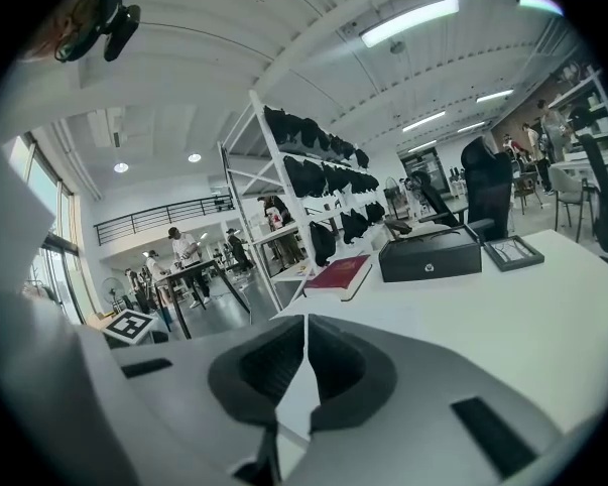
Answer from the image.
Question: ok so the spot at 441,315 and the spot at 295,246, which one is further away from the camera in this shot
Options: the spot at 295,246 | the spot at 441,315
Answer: the spot at 295,246

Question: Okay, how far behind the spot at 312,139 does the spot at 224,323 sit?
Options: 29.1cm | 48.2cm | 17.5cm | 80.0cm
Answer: 48.2cm

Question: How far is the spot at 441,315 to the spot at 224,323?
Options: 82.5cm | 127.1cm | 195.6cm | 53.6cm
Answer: 195.6cm

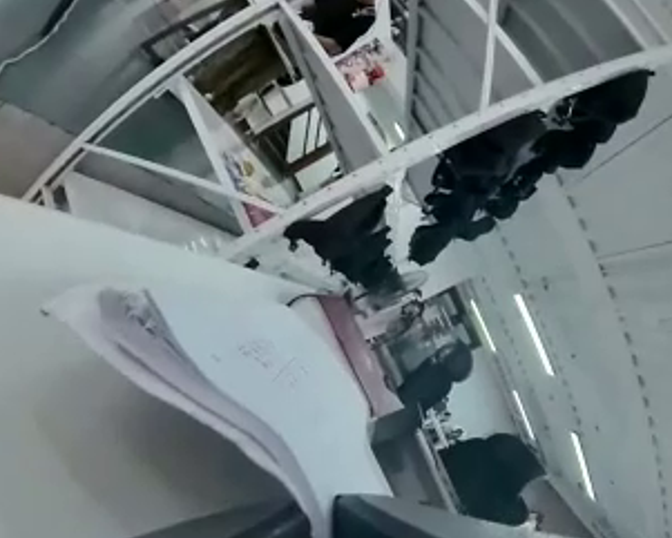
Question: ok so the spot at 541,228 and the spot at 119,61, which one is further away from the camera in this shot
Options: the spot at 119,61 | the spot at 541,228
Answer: the spot at 541,228

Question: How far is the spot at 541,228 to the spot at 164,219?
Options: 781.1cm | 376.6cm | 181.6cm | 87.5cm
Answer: 376.6cm

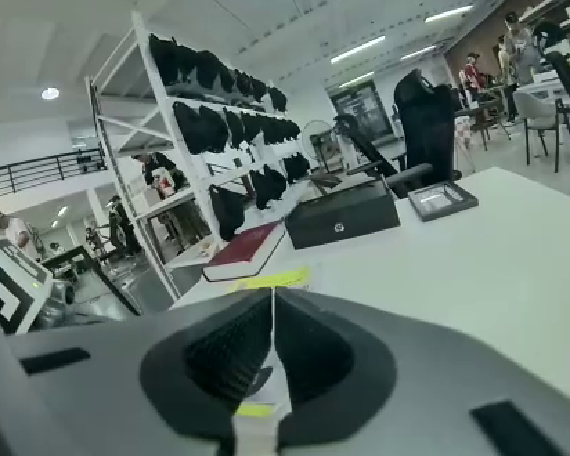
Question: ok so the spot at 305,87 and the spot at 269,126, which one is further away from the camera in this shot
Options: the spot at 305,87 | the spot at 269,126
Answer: the spot at 305,87

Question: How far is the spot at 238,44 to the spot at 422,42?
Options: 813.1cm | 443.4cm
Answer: 443.4cm

